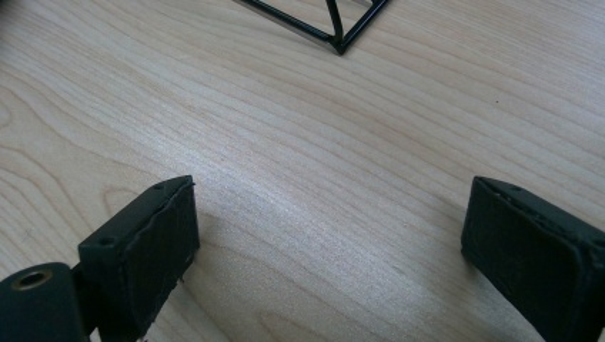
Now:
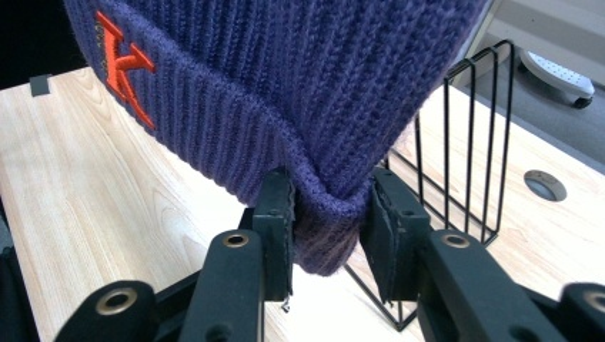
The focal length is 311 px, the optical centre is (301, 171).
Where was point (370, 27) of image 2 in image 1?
out of view
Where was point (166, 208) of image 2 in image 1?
out of view
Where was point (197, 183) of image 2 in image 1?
out of view
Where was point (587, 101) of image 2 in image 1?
out of view
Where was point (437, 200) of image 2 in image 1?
out of view
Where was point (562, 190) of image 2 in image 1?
out of view
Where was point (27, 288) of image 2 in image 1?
out of view
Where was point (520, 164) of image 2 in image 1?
out of view
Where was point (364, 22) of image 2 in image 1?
moved
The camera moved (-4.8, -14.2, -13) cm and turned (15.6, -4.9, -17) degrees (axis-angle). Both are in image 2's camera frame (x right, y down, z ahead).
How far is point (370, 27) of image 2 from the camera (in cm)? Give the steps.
Same point in image 1: out of view, so can't triangulate
Depth by eye ~ 6.7 cm
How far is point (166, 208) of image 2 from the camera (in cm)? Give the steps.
Same point in image 1: out of view, so can't triangulate
Depth by eye ~ 32.7 cm
